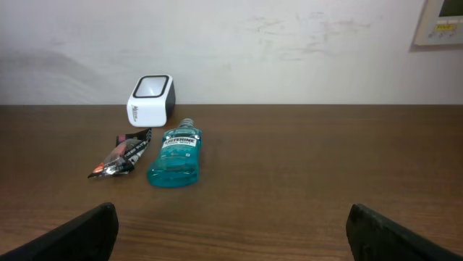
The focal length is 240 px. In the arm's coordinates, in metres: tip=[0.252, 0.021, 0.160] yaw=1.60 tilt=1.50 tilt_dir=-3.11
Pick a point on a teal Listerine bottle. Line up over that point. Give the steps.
Teal Listerine bottle: at (174, 170)
Where the gripper would land: below the picture
Error right in the picture ~ -0.092 m
Error up in the picture ~ 0.213 m
Picture right, in the arm's axes = (cos(yaw), sin(yaw)) = (cos(1.60), sin(1.60)) = (-0.029, 1.000)
Picture up, in the arm's axes = (-sin(yaw), cos(yaw)) = (-1.000, -0.029)
Move = error right * picture right + error up * picture up = -0.092 * (-0.029, 1.000) + 0.213 * (-1.000, -0.029) = (-0.210, -0.098) m
Target = tip + move = (0.252, 0.021) + (-0.210, -0.098) = (0.042, -0.077) m
Length of the move = sqrt((-0.210)**2 + (-0.098)**2) = 0.232 m
Already lined up (within 0.02 m)? 0.232 >= 0.02, so no
